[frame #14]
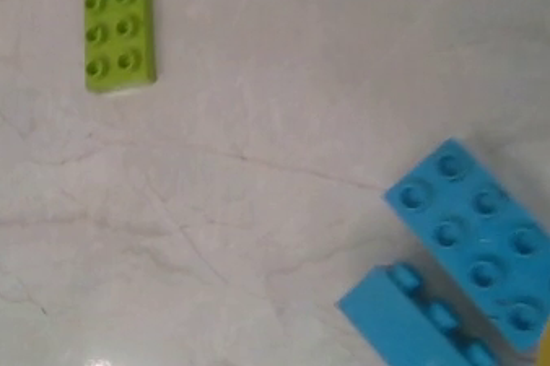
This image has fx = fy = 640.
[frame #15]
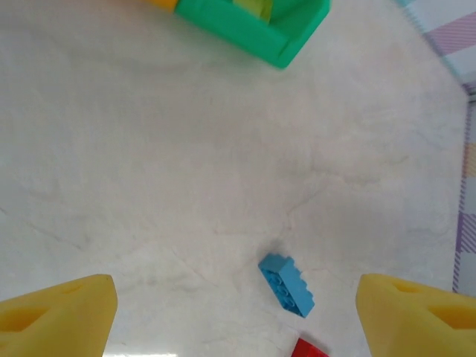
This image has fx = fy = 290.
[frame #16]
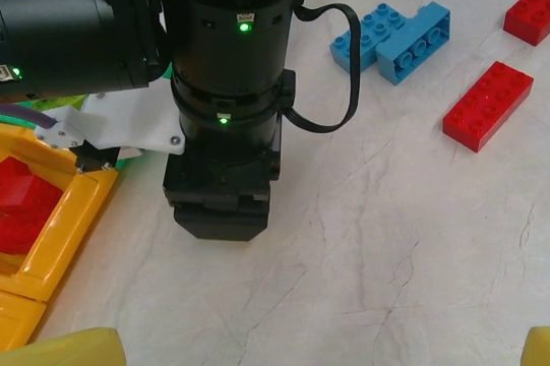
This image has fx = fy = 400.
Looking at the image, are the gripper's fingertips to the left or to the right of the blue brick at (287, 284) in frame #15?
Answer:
left
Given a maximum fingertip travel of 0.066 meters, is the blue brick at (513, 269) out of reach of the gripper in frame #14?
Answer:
yep
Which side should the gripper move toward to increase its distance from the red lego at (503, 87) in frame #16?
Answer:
left
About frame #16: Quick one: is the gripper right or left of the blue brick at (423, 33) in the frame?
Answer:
left
